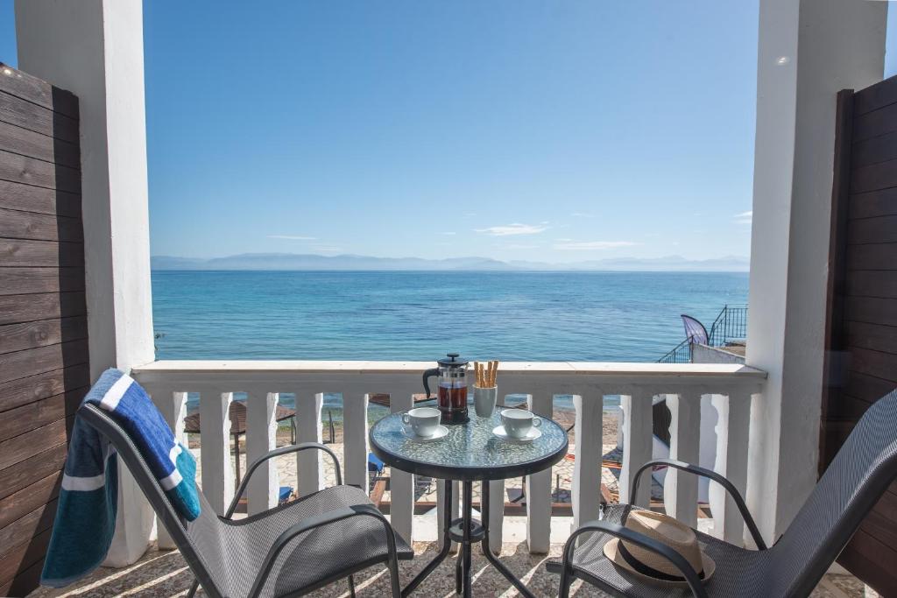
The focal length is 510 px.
Input: Which would need a longer box to fit in, the straw hat or the white balcony railing at 510,383?
Output: white balcony railing
Input: Which would need a longer box to fit in, the railing top rail or the french press?
Output: railing top rail
Input: Could you tell me the width of the french press? Measure in feet. Leave out the unit.
Output: 0.5
Input: Can you tell me whether the blue and white towel or the french press is closer to the camera?
Output: blue and white towel
Input: Between the railing top rail and the straw hat, which is further from where the shot was taken?
Output: railing top rail
